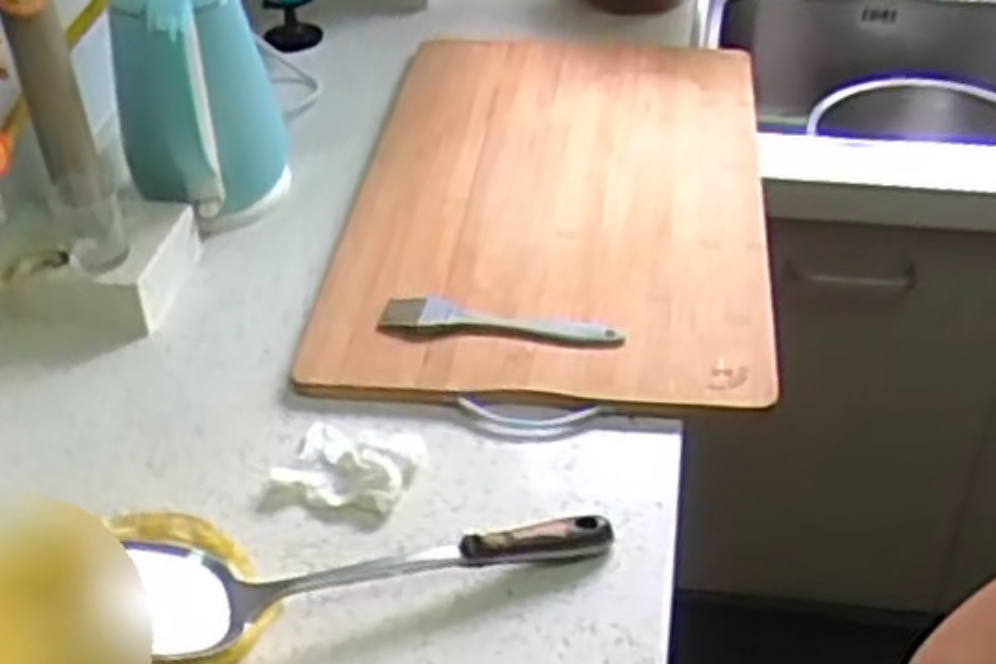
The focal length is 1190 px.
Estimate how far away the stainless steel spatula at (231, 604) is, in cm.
78.0
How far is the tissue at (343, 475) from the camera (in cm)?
89.4
